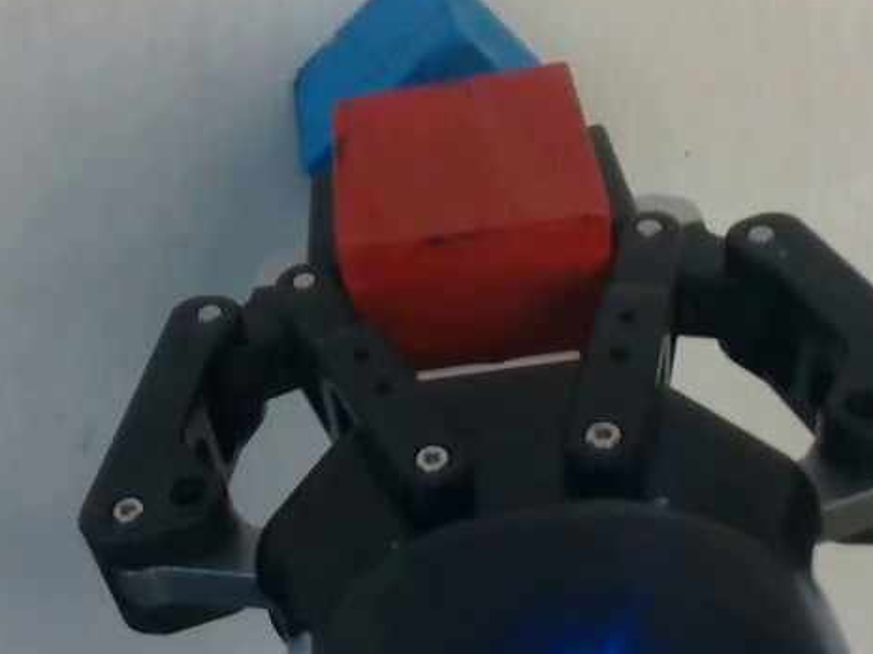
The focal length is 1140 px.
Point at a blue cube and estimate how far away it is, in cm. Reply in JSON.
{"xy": [426, 29], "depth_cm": 25.9}
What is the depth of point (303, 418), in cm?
39.2
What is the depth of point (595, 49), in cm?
31.3
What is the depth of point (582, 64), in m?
0.316
